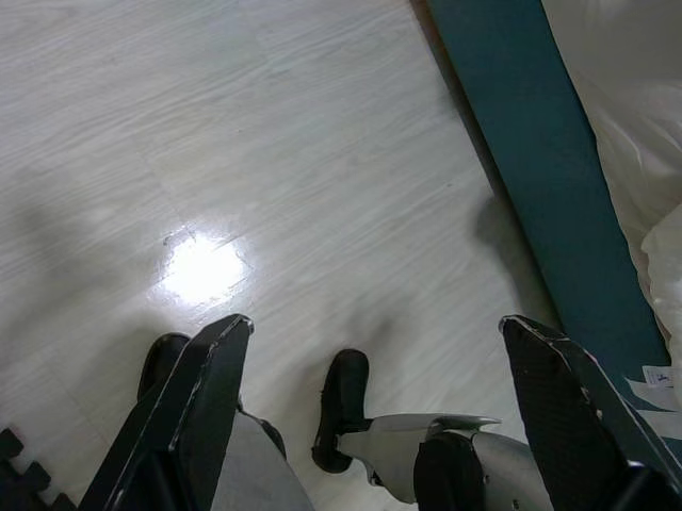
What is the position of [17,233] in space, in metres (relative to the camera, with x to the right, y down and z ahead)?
(-0.391, -0.019, 0.528)

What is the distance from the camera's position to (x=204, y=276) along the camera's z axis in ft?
2.013

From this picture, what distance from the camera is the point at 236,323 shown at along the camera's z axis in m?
0.105

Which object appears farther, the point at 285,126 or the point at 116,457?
the point at 285,126

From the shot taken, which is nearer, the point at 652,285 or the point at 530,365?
the point at 530,365

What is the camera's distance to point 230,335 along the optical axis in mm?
98

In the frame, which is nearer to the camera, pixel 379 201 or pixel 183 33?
pixel 183 33

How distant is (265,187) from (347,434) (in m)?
0.382

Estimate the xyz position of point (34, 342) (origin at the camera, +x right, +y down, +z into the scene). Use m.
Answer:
(-0.373, 0.114, 0.532)

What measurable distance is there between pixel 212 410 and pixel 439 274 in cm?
73.2

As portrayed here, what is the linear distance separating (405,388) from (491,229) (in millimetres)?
347

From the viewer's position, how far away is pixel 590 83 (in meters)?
0.555

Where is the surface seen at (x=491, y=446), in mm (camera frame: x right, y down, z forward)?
(124, 160, 349)

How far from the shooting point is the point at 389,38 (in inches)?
29.71

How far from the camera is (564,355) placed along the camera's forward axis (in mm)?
84

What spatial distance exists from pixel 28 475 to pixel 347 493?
444mm

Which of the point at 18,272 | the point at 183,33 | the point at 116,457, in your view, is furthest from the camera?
the point at 183,33

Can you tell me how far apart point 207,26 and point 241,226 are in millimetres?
293

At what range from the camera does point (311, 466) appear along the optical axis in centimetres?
67.2

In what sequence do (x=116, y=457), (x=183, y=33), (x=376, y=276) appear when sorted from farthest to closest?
(x=376, y=276) → (x=183, y=33) → (x=116, y=457)

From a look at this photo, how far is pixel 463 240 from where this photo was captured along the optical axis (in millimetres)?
811

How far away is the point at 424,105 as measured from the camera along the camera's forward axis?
30.72 inches

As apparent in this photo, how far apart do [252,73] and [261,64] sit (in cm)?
2.3
